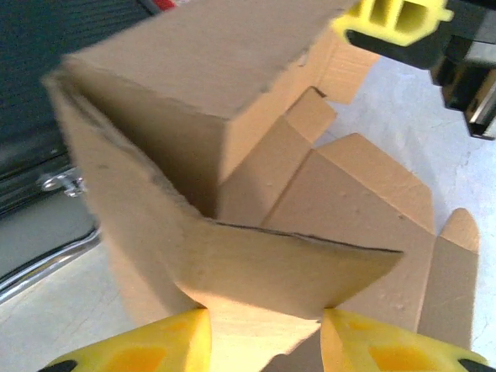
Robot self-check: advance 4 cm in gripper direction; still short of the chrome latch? Yes
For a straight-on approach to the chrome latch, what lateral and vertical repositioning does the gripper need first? Left: 10.5 cm and up: 0.6 cm
